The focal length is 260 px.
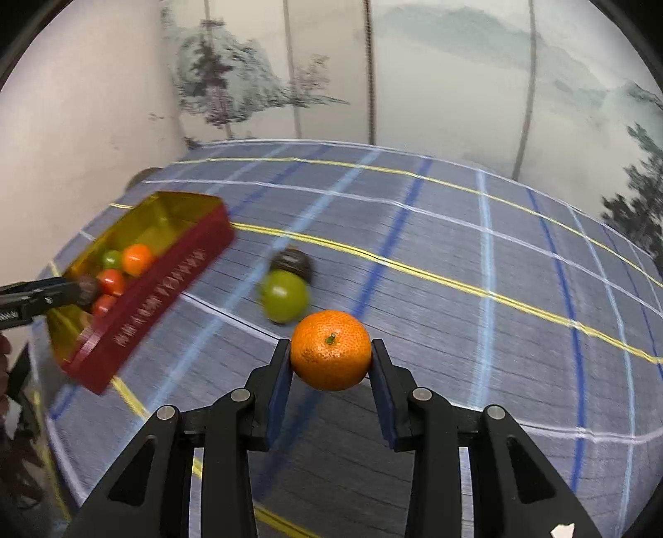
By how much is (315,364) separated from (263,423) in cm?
3.8

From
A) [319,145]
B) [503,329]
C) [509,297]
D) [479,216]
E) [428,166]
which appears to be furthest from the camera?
[319,145]

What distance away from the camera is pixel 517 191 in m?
0.337

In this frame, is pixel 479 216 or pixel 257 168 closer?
pixel 479 216

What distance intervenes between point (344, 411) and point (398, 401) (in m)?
0.077

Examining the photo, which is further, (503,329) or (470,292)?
(470,292)

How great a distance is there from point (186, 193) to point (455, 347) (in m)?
0.330

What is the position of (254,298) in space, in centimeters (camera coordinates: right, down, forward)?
(-6.4, 1.5, 21.0)

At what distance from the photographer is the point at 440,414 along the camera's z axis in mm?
65

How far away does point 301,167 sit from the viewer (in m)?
0.409

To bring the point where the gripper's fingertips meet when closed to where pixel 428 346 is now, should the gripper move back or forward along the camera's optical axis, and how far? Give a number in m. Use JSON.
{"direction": "forward", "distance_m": 0.038}

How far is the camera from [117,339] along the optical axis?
0.158m

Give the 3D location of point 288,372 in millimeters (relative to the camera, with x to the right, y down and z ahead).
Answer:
(-17, 39, 103)

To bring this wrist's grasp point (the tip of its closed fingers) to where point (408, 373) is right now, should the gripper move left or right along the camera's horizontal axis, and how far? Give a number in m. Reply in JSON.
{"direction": "right", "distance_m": 0.030}

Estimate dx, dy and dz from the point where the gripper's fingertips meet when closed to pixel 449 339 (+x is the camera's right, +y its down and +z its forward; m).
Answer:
(0.088, 0.007, 0.040)

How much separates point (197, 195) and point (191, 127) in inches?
63.78

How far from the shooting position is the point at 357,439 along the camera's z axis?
0.128 m

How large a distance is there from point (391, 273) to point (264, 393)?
166mm

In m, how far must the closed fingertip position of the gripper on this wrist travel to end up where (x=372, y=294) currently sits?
0.086

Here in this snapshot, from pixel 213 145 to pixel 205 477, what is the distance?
818mm

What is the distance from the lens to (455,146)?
64.6cm

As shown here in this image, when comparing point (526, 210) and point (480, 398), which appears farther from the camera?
point (526, 210)

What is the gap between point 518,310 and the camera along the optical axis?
0.179m

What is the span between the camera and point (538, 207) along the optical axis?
0.301 m

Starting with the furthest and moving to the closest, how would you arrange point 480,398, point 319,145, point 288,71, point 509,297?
point 288,71, point 319,145, point 509,297, point 480,398

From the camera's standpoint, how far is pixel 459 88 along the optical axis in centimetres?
50.6

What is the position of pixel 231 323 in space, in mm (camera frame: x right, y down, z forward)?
(-79, 34, 193)
